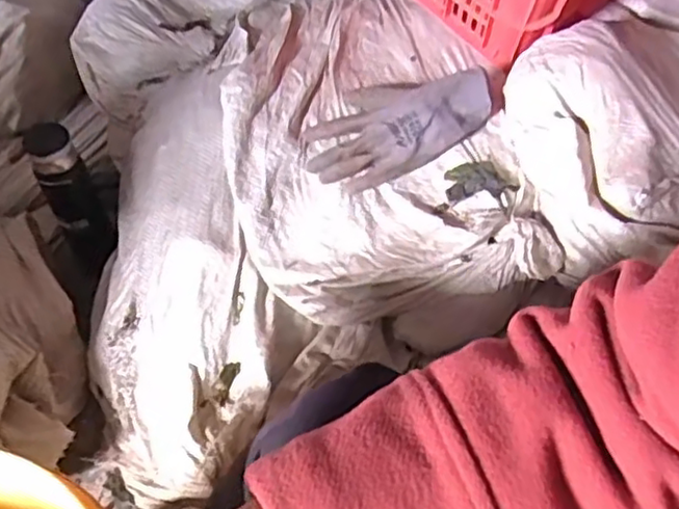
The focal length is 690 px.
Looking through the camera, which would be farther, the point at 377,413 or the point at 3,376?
the point at 3,376

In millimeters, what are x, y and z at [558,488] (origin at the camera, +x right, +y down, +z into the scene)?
(97, 103, 301)

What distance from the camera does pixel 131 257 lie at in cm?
91.5

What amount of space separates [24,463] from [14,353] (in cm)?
40.8

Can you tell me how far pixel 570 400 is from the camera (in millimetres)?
310

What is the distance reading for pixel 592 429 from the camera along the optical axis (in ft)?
1.003

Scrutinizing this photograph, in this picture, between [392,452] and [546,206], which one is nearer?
[392,452]

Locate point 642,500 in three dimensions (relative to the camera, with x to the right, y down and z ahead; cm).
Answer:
(13.4, 10.9, 30.0)

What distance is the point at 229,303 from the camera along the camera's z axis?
84.1 centimetres

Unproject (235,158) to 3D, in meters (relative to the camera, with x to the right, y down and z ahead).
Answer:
(-0.129, -0.120, 0.869)

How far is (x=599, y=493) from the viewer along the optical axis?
30.1cm

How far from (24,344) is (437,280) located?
513 millimetres

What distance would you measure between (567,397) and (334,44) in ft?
2.396

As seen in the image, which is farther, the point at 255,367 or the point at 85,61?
the point at 85,61

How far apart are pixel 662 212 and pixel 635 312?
1.442 feet

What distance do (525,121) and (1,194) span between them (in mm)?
819

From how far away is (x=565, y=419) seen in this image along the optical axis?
30.4 cm

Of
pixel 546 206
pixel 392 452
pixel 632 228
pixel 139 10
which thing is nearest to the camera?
pixel 392 452

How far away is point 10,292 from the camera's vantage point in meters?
0.914

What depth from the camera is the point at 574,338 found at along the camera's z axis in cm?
32.5

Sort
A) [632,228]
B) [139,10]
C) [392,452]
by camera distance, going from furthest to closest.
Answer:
1. [139,10]
2. [632,228]
3. [392,452]

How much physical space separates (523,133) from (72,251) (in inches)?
28.57

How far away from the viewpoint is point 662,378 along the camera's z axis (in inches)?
11.14
